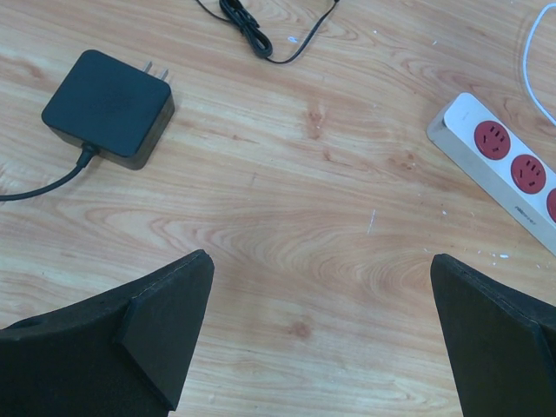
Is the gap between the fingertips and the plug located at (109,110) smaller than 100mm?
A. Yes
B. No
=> B
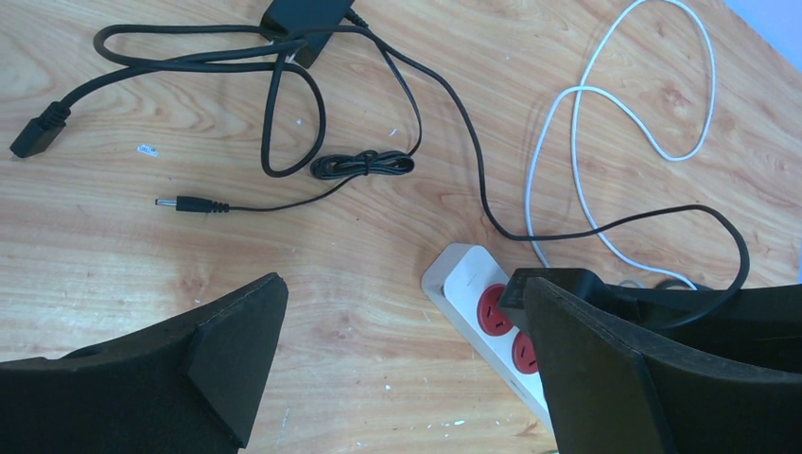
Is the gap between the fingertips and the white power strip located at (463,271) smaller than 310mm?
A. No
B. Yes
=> B
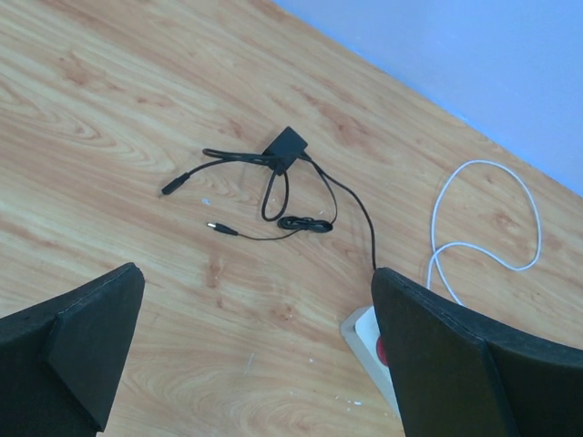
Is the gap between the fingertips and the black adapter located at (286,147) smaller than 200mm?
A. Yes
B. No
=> B
